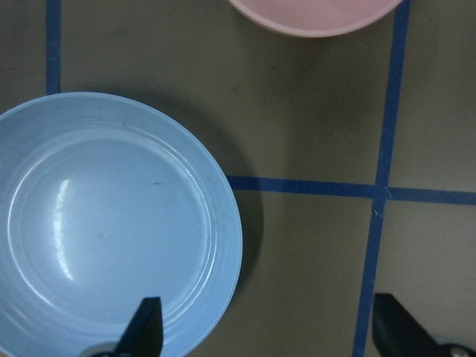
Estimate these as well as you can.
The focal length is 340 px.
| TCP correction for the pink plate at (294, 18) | 0.9 in to the right and 6.1 in up. |
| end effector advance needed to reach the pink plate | 2.8 in. |
